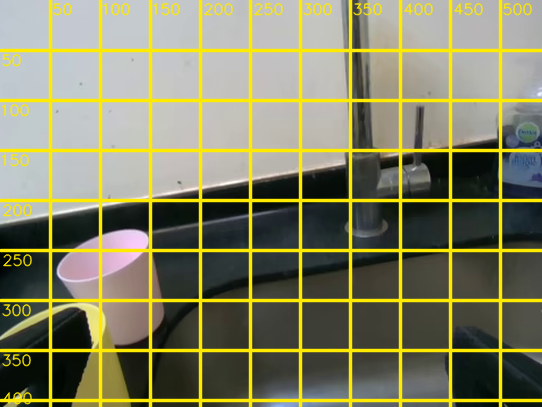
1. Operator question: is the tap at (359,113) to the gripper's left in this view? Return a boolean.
False
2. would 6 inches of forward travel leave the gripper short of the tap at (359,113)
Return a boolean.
True
